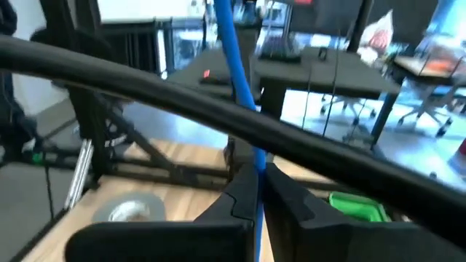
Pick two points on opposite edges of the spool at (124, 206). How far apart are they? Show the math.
Actual size ≈ 12.5 cm
Edges: (99, 207), (163, 206)
Size in the image = √((163 - 99)² + (207 - 206)²) = 64 px
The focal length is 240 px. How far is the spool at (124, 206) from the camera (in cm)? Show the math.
Distance = focal length × actual size / size in the image = 240 × 12.5 / 64 = 46.9 cm
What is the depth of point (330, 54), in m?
0.996
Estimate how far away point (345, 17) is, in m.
2.594
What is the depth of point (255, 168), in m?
0.097
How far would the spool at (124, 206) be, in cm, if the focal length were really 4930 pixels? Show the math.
Distance = focal length × actual size / size in the image = 4930 × 12.5 / 64 = 962.9 cm
